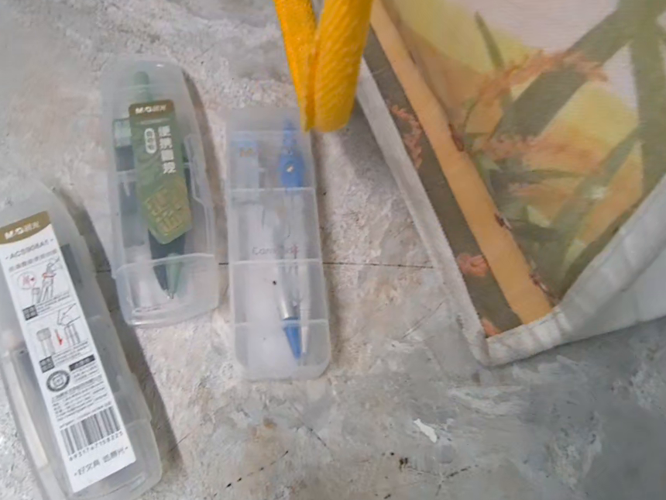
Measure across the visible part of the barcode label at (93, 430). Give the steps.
Actual span ≈ 2.1 cm
Endpoints: (65, 444), (116, 419)
Apparent span = sqrt((116 - 65)^2 + (444 - 419)^2) = 57 px
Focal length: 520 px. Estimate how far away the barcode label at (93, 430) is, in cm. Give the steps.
Depth = focal length * actual span / apparent span = 520 * 2.1 / 57 = 19.2 cm
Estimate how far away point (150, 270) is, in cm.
23.8
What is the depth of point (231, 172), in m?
0.26
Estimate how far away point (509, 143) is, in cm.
19.2
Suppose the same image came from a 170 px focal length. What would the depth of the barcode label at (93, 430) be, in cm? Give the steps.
Depth = focal length * actual span / apparent span = 170 * 2.1 / 57 = 6.3 cm
